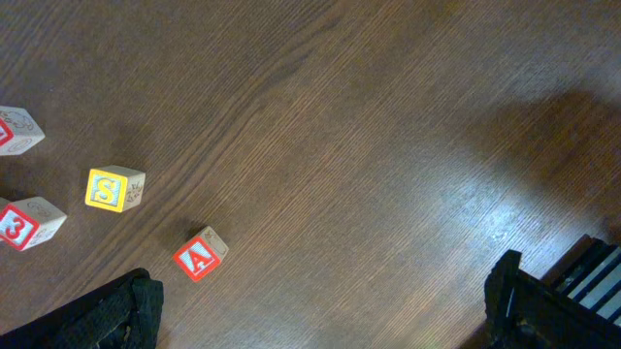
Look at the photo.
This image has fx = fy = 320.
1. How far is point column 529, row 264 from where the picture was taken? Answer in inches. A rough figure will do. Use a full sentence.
Point column 529, row 264 sits 12 inches from the camera.
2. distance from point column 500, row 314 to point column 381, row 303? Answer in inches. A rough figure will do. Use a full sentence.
The distance from point column 500, row 314 to point column 381, row 303 is 9 inches.
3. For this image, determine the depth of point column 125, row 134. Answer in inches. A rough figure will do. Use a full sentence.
Point column 125, row 134 has a depth from the camera of 11 inches.
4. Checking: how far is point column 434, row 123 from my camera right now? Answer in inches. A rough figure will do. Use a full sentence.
Point column 434, row 123 sits 11 inches from the camera.
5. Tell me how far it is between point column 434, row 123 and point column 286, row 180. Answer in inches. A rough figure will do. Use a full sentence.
From point column 434, row 123 to point column 286, row 180 it is 6 inches.
